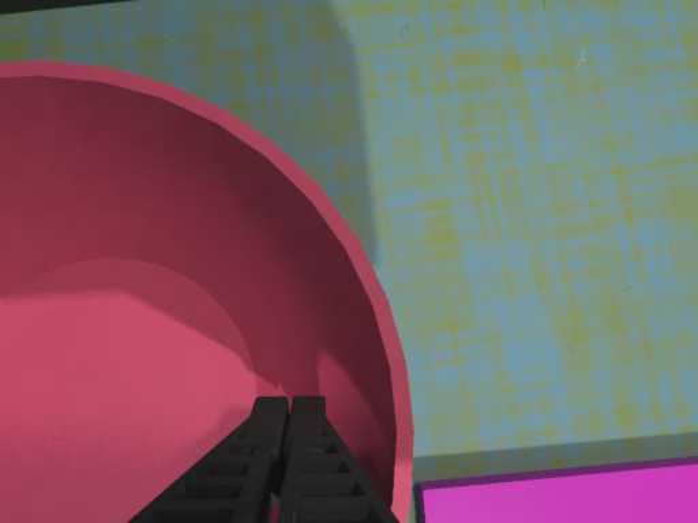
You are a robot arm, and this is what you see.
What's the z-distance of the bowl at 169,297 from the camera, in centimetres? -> 12.1 centimetres
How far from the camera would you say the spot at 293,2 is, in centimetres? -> 13.9 centimetres
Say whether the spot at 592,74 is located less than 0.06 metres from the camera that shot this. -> no
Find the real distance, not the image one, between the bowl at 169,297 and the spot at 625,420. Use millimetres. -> 121 millimetres
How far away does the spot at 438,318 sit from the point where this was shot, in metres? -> 0.128 metres
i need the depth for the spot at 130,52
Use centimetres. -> 13.3 centimetres
